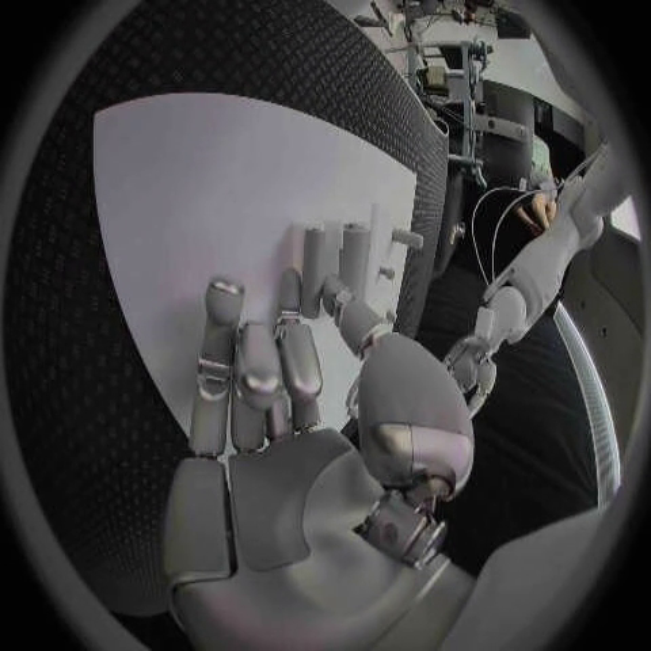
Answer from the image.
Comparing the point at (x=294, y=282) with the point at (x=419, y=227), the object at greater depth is the point at (x=419, y=227).
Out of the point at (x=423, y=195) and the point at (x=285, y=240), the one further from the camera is the point at (x=423, y=195).
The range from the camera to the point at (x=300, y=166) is 111 mm.
